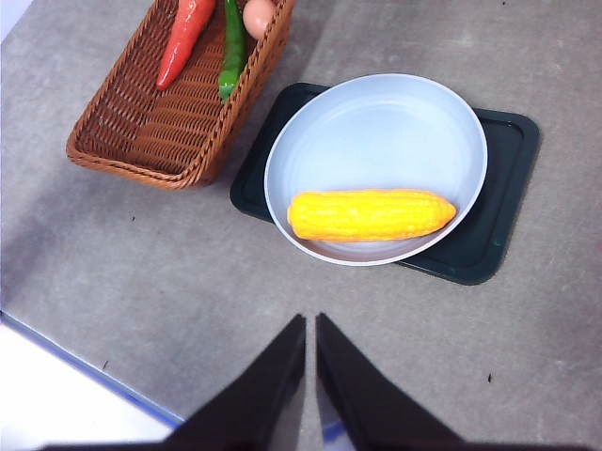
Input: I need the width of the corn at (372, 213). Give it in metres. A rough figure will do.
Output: 0.04 m.
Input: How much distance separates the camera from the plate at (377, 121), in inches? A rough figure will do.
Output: 17 in.
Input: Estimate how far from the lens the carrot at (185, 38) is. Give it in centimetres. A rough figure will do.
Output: 51 cm.
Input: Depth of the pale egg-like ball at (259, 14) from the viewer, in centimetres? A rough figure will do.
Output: 47 cm.
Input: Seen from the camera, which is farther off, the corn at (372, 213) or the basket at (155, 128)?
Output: The basket.
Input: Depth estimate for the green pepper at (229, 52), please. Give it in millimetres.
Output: 482 mm.
